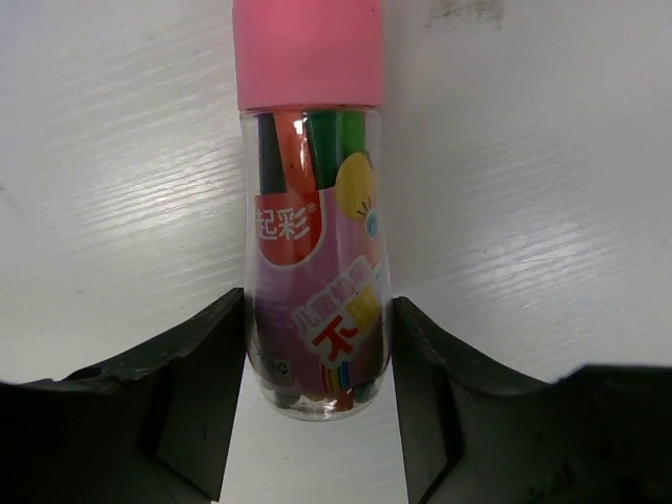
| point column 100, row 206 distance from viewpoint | 15.2 cm |
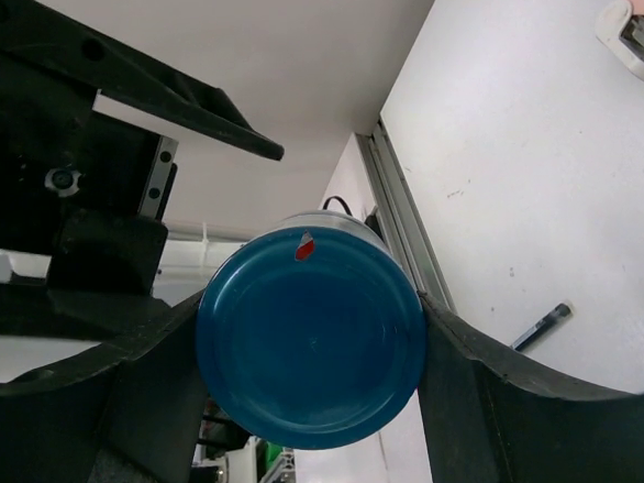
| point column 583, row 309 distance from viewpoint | 30.6 cm |
